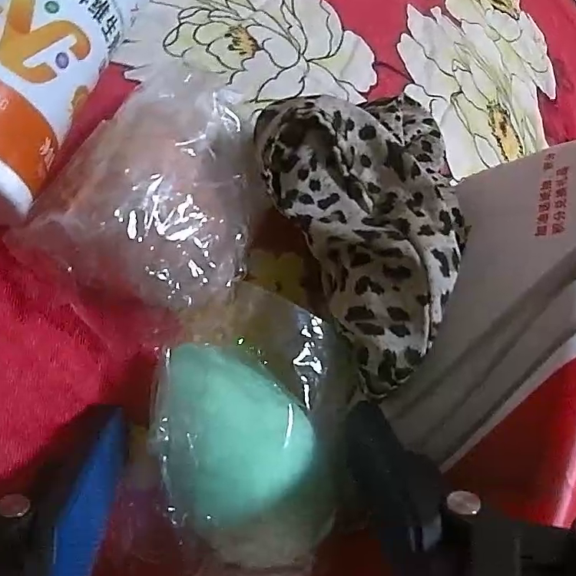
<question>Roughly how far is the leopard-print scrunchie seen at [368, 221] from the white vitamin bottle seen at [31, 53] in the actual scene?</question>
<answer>It's about 9.2 centimetres.</answer>
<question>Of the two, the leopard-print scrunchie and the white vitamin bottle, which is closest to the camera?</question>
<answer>It looks like the white vitamin bottle is nearer.</answer>
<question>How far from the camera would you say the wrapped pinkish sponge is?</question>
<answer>Depth: 10.2 centimetres.</answer>
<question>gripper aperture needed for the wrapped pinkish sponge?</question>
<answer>Around 4.8 centimetres, I'd say.</answer>
